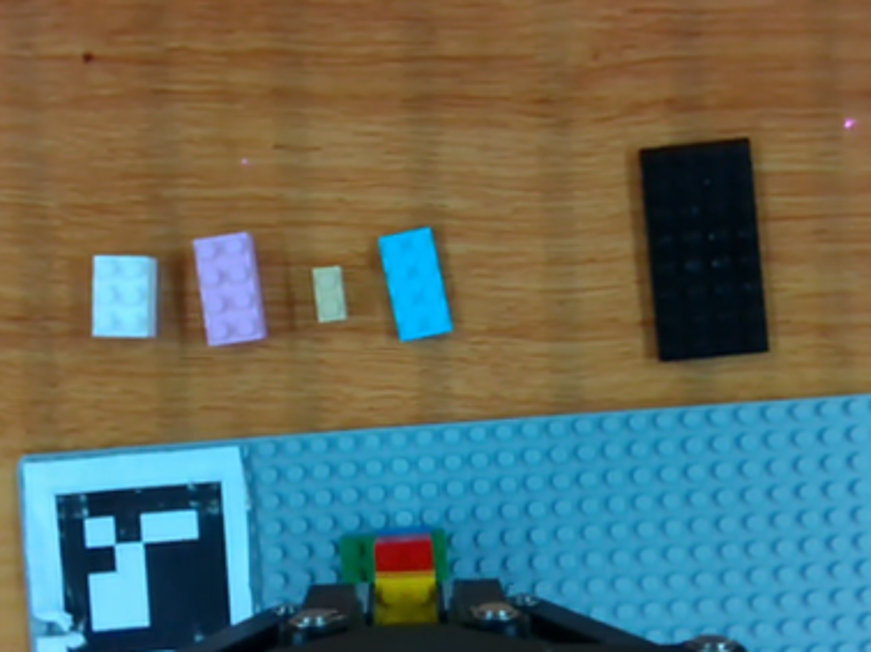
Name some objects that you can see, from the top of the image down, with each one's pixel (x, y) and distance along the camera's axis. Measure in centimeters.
black toy brick: [701, 222]; 30.8 cm
white toy brick: [328, 282]; 30.4 cm
blue toy brick: [415, 284]; 31.0 cm
white toy brick: [125, 289]; 30.5 cm
purple toy brick: [231, 296]; 30.3 cm
green toy brick: [356, 551]; 30.9 cm
red toy brick: [399, 554]; 28.1 cm

